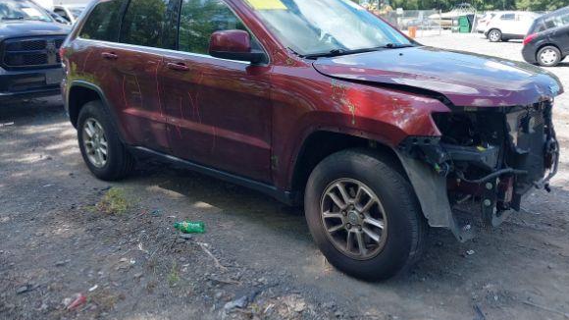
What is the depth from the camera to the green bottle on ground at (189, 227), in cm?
425.0
